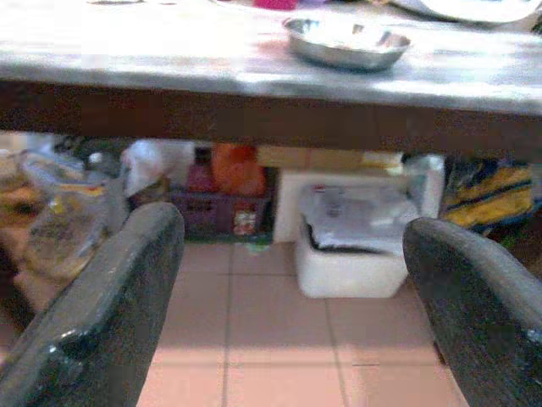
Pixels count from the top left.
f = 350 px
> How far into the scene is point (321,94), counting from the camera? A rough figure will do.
0.34 metres.
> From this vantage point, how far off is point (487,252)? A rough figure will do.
0.07 metres.
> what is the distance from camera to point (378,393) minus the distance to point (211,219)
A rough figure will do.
-0.25 metres.
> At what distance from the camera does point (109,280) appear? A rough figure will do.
0.06 metres.
